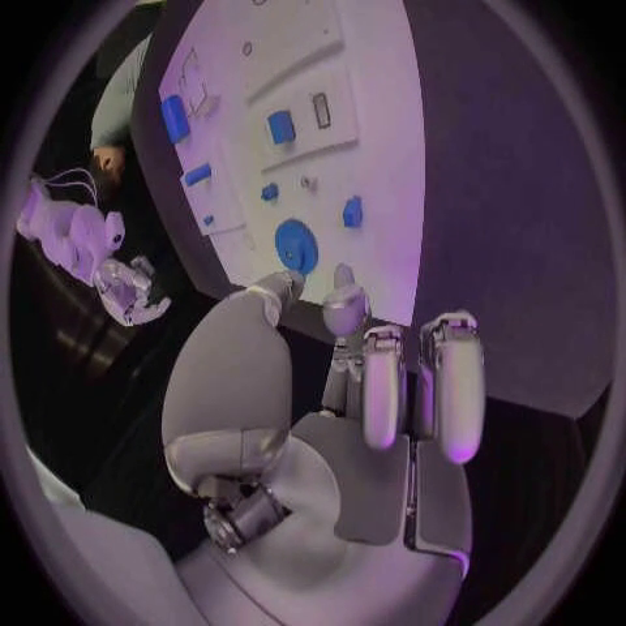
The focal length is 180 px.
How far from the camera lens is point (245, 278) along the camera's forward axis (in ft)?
1.071

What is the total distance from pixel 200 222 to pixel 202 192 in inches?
2.50

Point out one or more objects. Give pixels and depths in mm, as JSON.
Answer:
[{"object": "disc", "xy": [296, 243], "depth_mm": 192}]

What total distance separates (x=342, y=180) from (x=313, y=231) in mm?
61

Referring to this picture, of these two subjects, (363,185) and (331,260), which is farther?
(331,260)

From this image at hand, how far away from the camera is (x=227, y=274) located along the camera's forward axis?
1.176ft

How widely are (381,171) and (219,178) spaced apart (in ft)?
0.706

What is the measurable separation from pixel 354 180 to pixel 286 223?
89 mm

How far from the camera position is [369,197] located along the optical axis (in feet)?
0.473

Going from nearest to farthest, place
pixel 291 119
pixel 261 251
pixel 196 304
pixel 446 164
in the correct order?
pixel 446 164
pixel 291 119
pixel 261 251
pixel 196 304

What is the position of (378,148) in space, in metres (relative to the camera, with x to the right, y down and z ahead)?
(0.050, -0.107, 0.114)

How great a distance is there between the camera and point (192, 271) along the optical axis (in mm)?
475

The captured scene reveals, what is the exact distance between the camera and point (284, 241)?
20.4 centimetres

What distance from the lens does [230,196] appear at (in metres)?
0.216

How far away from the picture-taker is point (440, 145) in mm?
90

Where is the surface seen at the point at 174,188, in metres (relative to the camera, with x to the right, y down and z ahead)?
(-0.309, -0.217, 0.274)

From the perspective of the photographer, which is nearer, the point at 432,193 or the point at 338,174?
the point at 432,193

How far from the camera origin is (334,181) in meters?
0.151
